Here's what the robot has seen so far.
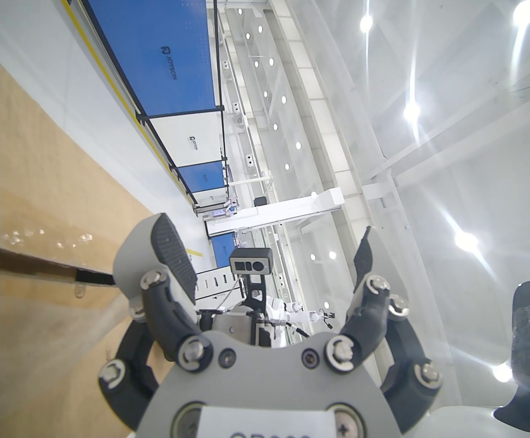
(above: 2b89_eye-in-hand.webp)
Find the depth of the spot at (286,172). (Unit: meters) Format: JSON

{"answer_m": 7.28}

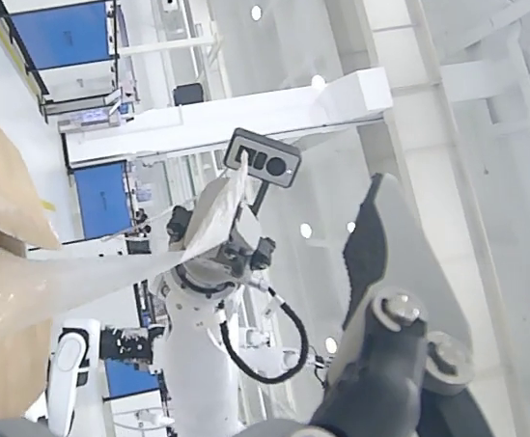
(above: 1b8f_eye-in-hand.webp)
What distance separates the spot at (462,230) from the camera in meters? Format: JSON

{"answer_m": 5.68}

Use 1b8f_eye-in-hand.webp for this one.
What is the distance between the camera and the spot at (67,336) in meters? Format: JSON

{"answer_m": 2.22}

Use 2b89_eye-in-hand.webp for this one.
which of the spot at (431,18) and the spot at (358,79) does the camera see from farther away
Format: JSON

{"answer": "spot at (358,79)"}

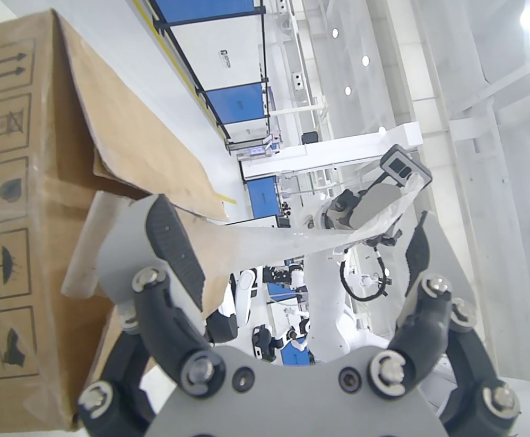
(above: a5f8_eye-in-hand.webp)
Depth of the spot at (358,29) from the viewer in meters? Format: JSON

{"answer_m": 5.46}

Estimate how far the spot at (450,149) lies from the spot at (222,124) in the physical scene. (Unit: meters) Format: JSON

{"answer_m": 4.71}

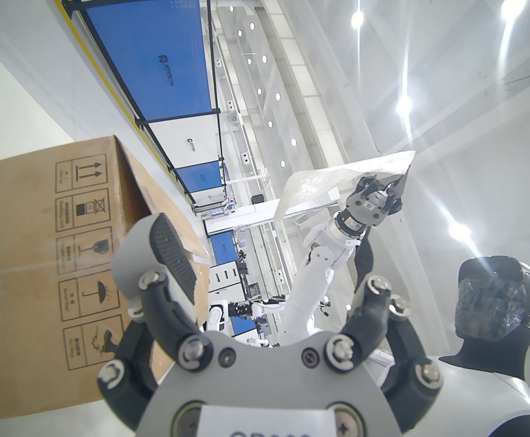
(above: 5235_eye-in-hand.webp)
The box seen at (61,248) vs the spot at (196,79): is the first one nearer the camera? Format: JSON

{"answer": true}

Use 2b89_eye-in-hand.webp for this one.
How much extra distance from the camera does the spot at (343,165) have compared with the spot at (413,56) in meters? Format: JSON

{"answer_m": 2.05}

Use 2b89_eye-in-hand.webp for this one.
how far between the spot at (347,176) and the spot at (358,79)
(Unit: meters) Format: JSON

{"answer_m": 2.34}

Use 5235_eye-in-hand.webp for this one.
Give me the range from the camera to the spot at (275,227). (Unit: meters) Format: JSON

{"answer_m": 7.44}

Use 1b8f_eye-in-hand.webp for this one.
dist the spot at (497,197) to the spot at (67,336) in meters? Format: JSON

{"answer_m": 4.78}

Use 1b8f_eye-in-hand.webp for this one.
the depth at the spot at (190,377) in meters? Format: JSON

{"answer_m": 0.46}

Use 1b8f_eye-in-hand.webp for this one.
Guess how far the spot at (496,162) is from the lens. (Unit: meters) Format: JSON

{"answer_m": 5.39}

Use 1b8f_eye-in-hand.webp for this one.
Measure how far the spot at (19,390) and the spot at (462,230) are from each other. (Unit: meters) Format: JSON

{"answer_m": 5.82}

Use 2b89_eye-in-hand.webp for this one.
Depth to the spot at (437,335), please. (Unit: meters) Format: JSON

{"answer_m": 4.22}

